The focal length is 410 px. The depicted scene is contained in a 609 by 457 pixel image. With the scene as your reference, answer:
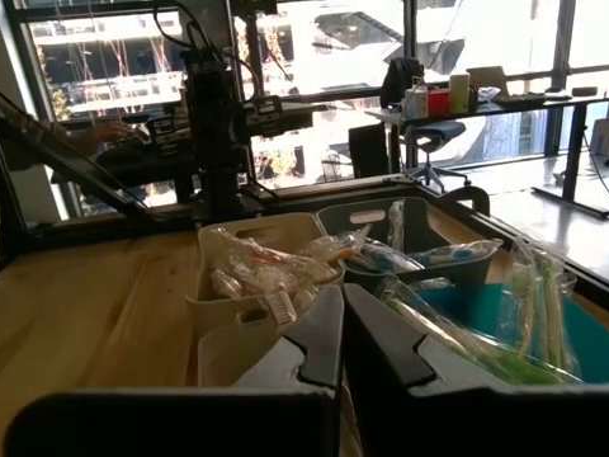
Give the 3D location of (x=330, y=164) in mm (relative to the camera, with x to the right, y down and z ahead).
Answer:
(231, -566, 3635)

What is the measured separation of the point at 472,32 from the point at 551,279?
4116 millimetres

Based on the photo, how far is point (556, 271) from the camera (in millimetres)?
302

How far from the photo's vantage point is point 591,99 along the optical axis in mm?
2531

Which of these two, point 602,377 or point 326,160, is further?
point 326,160

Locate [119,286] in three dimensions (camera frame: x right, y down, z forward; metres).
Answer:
(-0.251, 0.078, 0.558)

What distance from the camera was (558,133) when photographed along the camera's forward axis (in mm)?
3940

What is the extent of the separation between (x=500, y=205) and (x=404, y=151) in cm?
87.7

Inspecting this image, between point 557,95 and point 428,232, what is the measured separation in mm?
2774

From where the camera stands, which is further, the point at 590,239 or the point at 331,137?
the point at 331,137

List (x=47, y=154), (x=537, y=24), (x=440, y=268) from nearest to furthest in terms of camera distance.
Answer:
(x=440, y=268), (x=47, y=154), (x=537, y=24)

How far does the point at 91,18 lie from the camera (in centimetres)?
319.2

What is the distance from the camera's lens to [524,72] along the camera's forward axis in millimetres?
3967

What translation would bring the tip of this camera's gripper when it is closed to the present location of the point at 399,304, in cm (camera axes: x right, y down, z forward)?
(5.7, 3.7, 18.9)

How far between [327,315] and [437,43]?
13.628 feet

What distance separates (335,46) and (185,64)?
3190 mm

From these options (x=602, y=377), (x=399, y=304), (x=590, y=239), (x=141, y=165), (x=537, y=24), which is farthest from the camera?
(x=537, y=24)

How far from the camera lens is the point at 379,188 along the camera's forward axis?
2.719ft

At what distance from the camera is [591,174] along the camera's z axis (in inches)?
140.10

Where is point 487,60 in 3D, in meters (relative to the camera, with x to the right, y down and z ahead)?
(1.734, -1.589, 3.843)

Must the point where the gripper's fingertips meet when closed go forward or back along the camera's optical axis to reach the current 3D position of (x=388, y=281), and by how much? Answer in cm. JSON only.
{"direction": "forward", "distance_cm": 21.3}

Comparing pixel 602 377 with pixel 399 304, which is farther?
pixel 399 304

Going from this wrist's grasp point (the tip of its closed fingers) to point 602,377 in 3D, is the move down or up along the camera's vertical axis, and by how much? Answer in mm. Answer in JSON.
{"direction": "down", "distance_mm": 70}

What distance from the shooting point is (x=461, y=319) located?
32.0cm

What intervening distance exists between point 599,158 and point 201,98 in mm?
4601

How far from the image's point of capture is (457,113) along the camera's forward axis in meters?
2.478

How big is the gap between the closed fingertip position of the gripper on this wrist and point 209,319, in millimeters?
246
